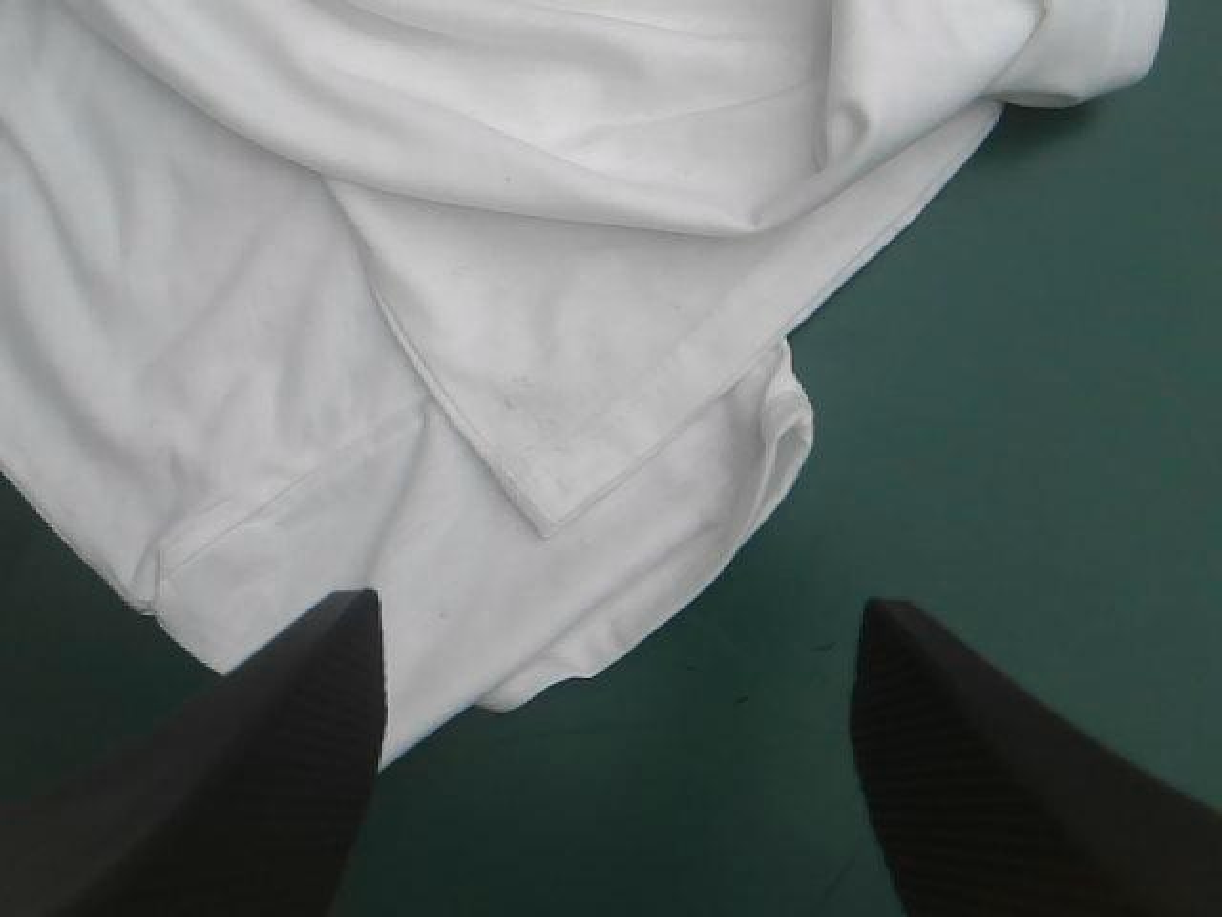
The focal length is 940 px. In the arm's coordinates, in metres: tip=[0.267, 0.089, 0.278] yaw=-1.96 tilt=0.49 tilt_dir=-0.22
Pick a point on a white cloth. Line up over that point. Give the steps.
White cloth: at (405, 297)
Spot straight below the gripper: (660, 582)
Gap right in the picture ≈ -0.092 m
Gap up in the picture ≈ 0.097 m
Picture right, in the arm's axes = (cos(yaw), sin(yaw)) = (cos(-1.96), sin(-1.96)) = (-0.379, -0.925)
Picture up, in the arm's axes = (-sin(yaw), cos(yaw)) = (0.925, -0.379)
Move = gap right × picture right + gap up × picture up = -0.092 × (-0.379, -0.925) + 0.097 × (0.925, -0.379) = (0.125, 0.048) m
Target = tip + move = (0.267, 0.089) + (0.125, 0.048) = (0.392, 0.137) m
Length of the move = √(0.125² + 0.048²) = 0.134 m
Lined up before the move (within 0.02 m)? 0.134 ≥ 0.02, so no
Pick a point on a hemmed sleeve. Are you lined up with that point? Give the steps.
Hemmed sleeve: at (1089, 48)
Spot straight below the gripper: (660, 582)
Gap right in the picture ≈ 0.142 m
Gap up in the picture ≈ 0.184 m
Picture right, in the arm's axes = (cos(yaw), sin(yaw)) = (cos(-1.96), sin(-1.96)) = (-0.379, -0.925)
Picture up, in the arm's axes = (-sin(yaw), cos(yaw)) = (0.925, -0.379)
Move = gap right × picture right + gap up × picture up = 0.142 × (-0.379, -0.925) + 0.184 × (0.925, -0.379) = (0.116, -0.201) m
Target = tip + move = (0.267, 0.089) + (0.116, -0.201) = (0.383, -0.112) m
Length of the move = √(0.116² + (-0.201)²) = 0.232 m
Lined up (within 0.02 m)? 0.232 ≥ 0.02, so no
